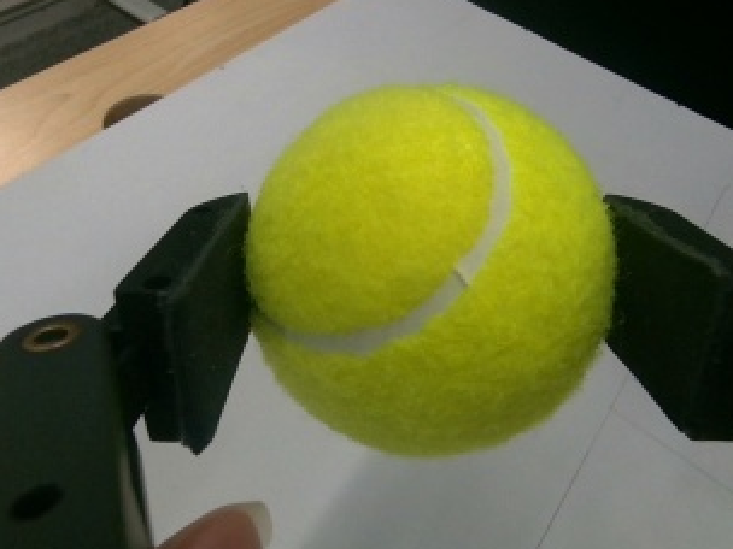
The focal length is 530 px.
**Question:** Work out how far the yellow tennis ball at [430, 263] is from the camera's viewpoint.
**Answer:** Maybe 6.2 centimetres.

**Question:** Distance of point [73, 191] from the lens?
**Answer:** 27.3 centimetres, roughly.

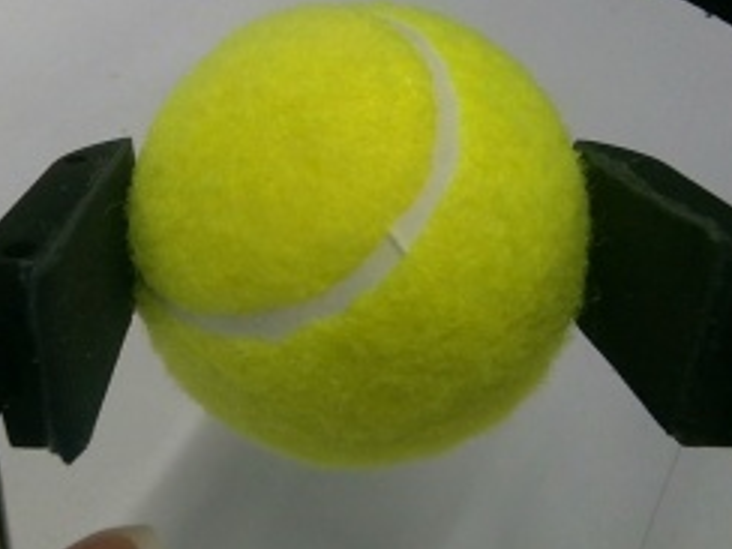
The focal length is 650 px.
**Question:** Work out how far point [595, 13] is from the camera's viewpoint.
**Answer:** Maybe 28.3 centimetres.

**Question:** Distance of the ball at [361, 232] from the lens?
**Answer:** 6.2 centimetres, roughly.

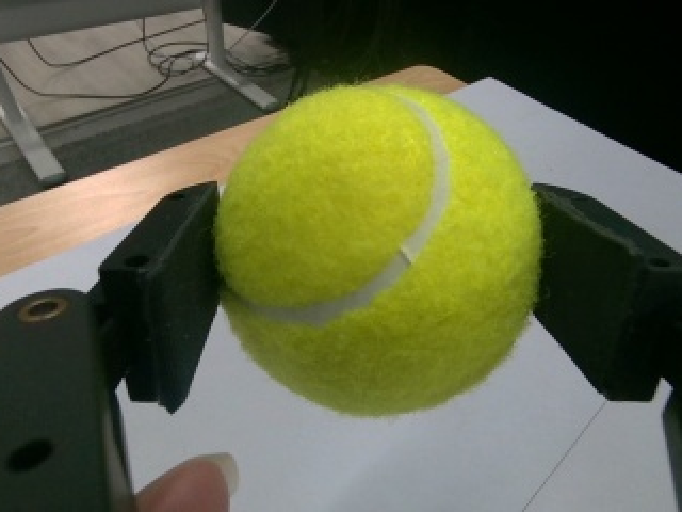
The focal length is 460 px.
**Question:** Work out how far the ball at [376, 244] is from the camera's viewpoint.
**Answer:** Maybe 6.3 centimetres.

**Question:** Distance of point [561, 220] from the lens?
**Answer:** 8.8 centimetres, roughly.

